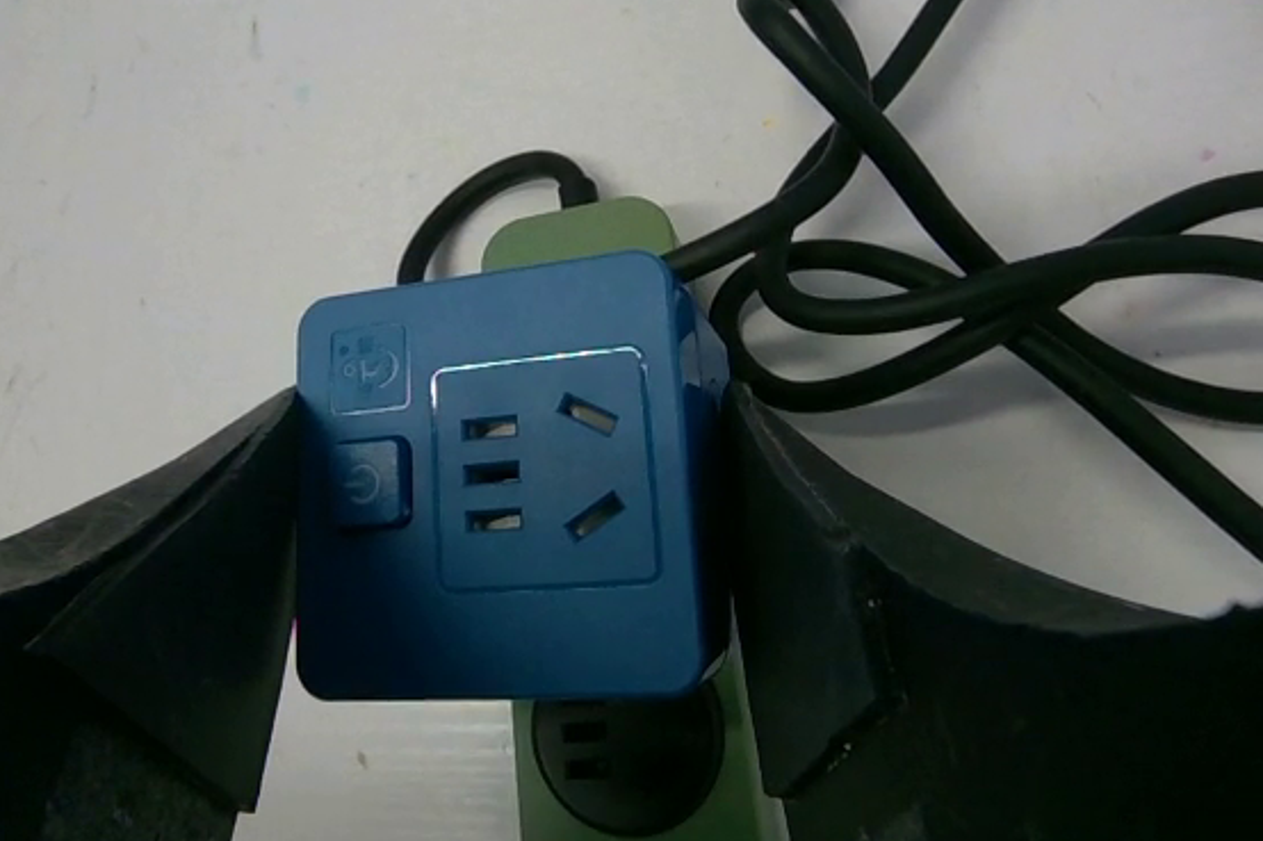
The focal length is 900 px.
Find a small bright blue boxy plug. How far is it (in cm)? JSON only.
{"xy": [504, 536], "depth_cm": 11.6}
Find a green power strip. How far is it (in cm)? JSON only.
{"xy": [732, 826], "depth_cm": 15.9}
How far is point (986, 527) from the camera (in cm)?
17.5
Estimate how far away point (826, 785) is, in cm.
9.6
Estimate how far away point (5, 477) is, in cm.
23.9
